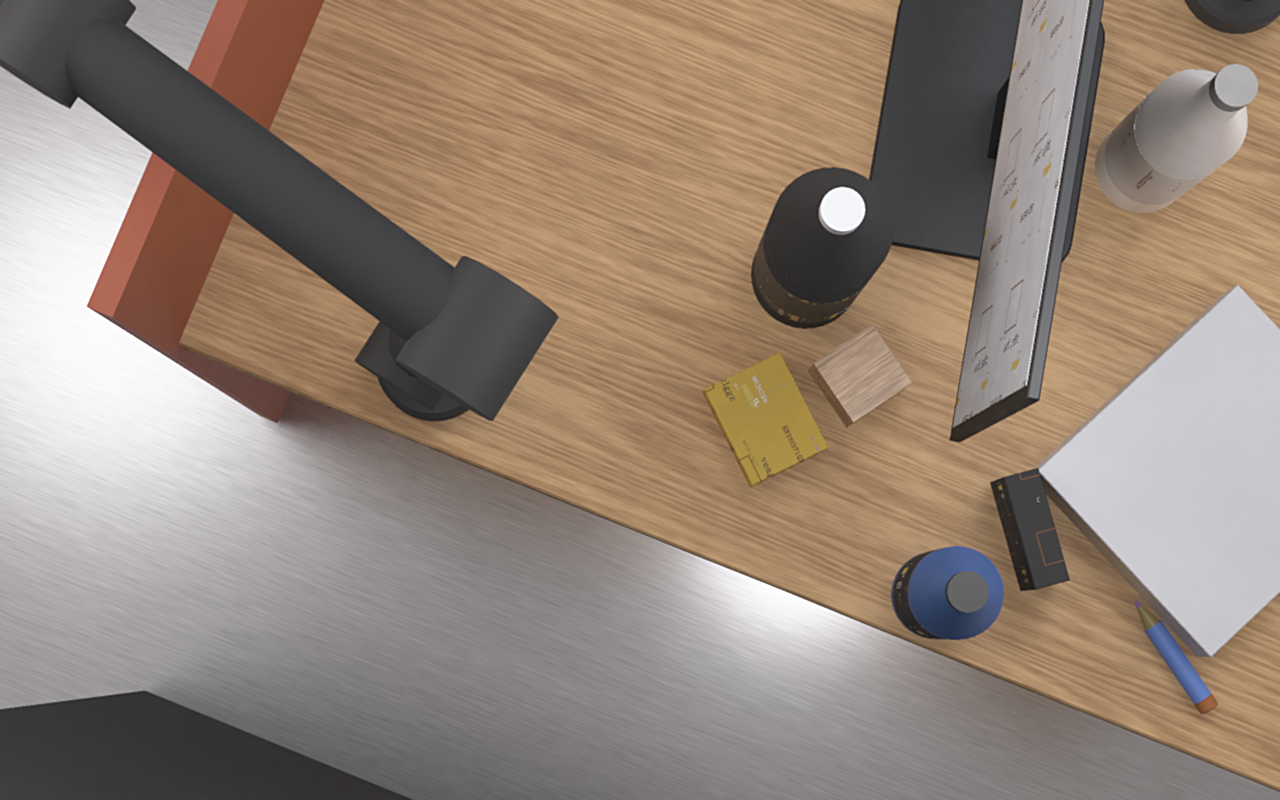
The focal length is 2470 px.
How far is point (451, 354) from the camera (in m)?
1.450
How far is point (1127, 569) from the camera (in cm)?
193.2
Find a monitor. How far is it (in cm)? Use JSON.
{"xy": [956, 165], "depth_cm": 199.2}
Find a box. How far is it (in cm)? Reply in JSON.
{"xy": [1029, 530], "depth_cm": 190.5}
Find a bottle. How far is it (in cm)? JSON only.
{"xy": [821, 247], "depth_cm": 171.9}
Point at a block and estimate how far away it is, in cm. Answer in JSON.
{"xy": [859, 376], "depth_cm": 192.8}
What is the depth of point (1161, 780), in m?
2.595
